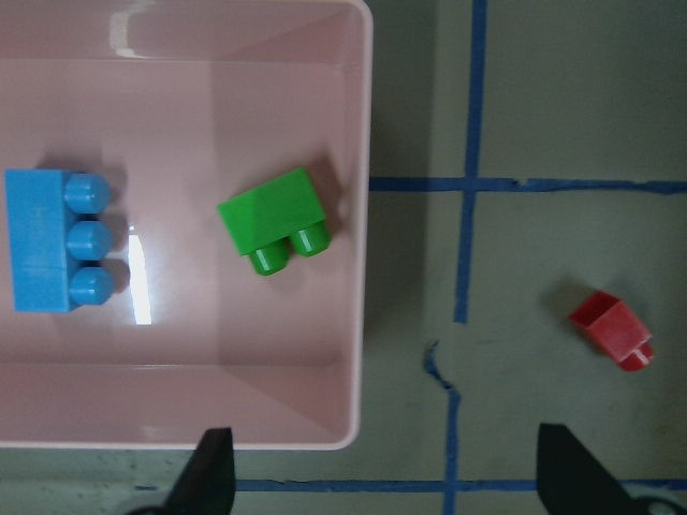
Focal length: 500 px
Prompt: how long the block near (x=58, y=240) in real life
Options: 0.26 m | 0.09 m | 0.16 m | 0.44 m
Response: 0.09 m

Prompt: Estimate depth: the block near (x=58, y=240).
Options: 0.33 m | 0.15 m
Response: 0.33 m

